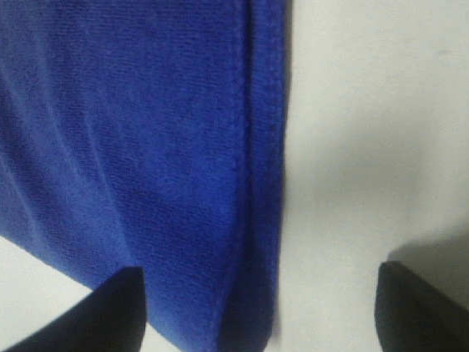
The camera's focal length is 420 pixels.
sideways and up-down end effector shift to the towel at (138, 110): Left by 4.0 cm / up by 4.5 cm.
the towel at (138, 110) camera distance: 14.3 cm.
